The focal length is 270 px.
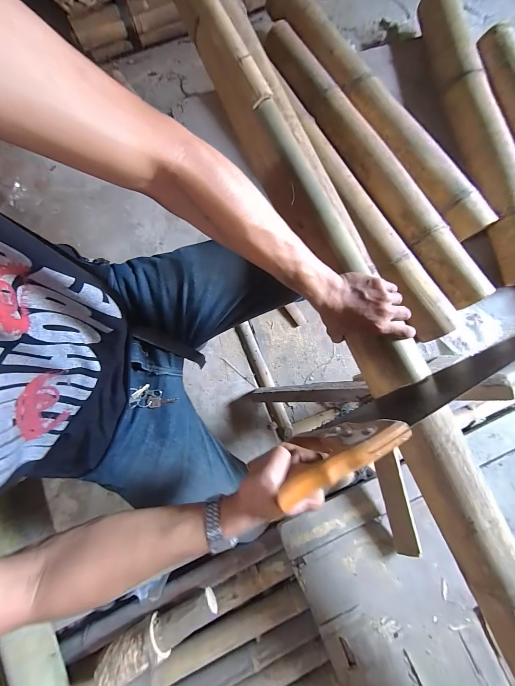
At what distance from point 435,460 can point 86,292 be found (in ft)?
1.786

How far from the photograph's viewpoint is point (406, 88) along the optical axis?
104.9 centimetres

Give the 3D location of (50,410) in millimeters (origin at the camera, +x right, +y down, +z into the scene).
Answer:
(-270, 88, 347)

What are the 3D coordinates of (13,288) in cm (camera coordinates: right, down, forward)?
(-23.2, -5.2, 25.0)

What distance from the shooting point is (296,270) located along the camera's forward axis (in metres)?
0.350

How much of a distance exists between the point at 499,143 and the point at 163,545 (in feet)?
4.023

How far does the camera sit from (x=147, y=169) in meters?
0.231

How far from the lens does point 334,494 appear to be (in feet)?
2.209

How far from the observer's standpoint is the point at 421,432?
431 mm

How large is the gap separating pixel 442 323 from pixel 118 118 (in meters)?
0.750

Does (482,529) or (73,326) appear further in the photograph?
(482,529)

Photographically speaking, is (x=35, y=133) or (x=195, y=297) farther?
(x=195, y=297)

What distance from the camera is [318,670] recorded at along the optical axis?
633 millimetres

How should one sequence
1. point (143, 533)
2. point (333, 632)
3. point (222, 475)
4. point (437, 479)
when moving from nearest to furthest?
point (143, 533)
point (437, 479)
point (222, 475)
point (333, 632)

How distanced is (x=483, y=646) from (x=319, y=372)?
0.715 metres

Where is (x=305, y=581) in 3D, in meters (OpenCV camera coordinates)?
(0.109, 0.547, 0.632)

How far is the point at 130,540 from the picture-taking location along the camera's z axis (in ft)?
1.027

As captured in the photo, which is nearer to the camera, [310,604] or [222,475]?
[222,475]

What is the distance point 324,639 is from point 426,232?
1015 mm

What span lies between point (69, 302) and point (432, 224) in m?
0.834

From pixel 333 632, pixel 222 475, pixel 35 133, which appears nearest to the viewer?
pixel 35 133

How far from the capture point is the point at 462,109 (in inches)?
34.35

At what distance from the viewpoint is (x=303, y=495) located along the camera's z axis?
298mm
